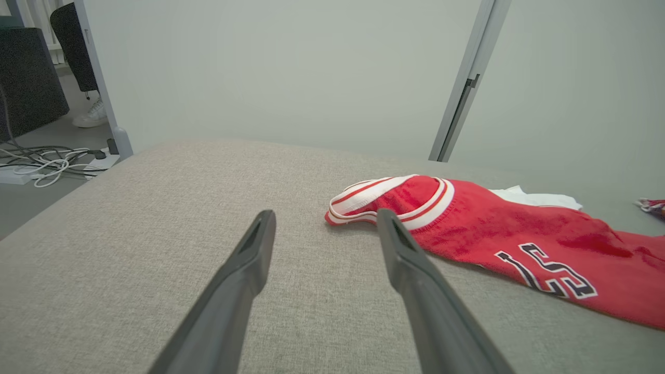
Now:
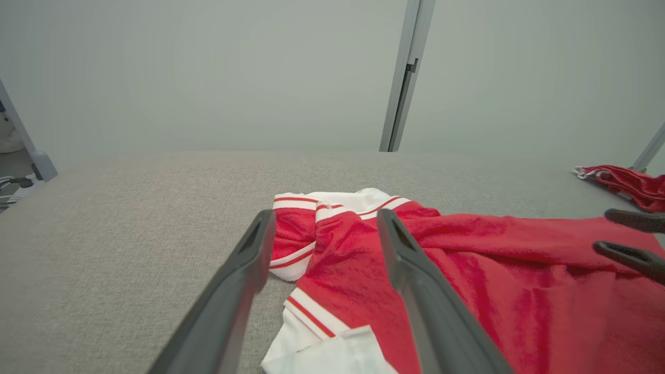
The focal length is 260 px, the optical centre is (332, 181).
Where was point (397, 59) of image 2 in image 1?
[457, 73]
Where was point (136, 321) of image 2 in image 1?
hidden
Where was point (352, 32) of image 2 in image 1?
[416, 44]
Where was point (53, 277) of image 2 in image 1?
[157, 228]
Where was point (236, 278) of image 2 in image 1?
on the gripper
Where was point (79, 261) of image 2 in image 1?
[178, 218]
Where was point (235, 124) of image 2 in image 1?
[293, 122]
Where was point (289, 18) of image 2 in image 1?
[358, 27]
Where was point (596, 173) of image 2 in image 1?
[662, 207]
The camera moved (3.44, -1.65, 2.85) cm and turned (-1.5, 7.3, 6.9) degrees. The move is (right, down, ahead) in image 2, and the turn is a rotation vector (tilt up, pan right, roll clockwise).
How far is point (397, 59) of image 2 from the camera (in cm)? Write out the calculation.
Match in image 1: (457, 73)
Lens distortion: small
With the camera's turn undone = (457, 73) rotated by (1.5, -7.3, -6.9) degrees = (406, 58)
Parallax in x = 406 - 397 = 9 px, too small to triangulate
Depth by eye ≈ 66.0 cm
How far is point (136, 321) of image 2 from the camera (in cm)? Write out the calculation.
Match in image 1: hidden, so can't triangulate
Depth by eye ≈ 17.4 cm
